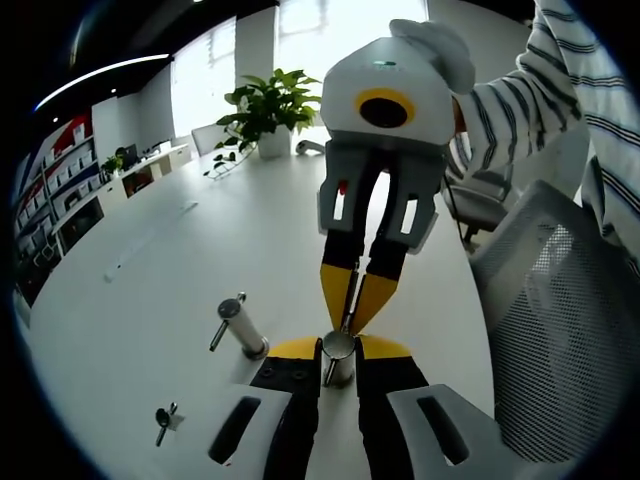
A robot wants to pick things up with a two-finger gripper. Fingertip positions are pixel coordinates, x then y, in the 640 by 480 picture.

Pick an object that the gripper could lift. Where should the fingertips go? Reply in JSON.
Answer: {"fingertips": [[214, 317], [271, 352]]}

